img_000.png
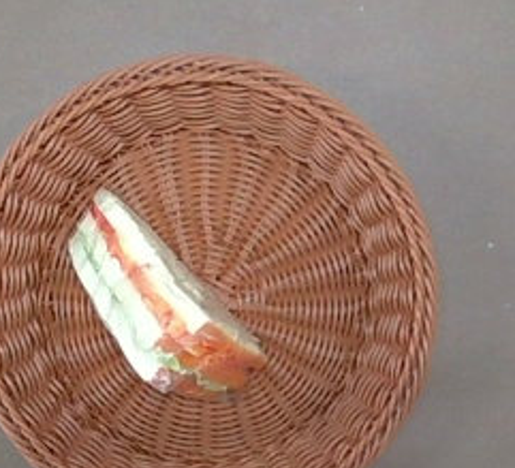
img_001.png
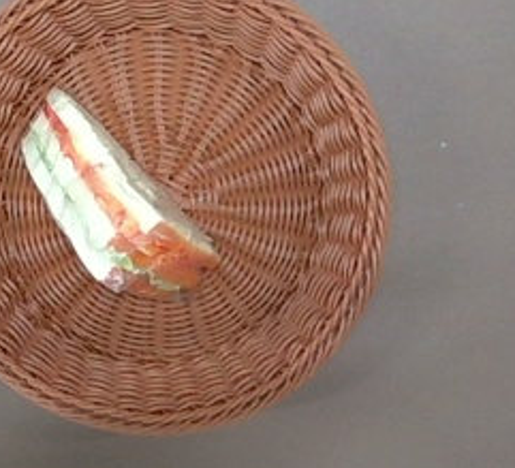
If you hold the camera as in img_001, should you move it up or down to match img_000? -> up
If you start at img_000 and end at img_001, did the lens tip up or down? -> down
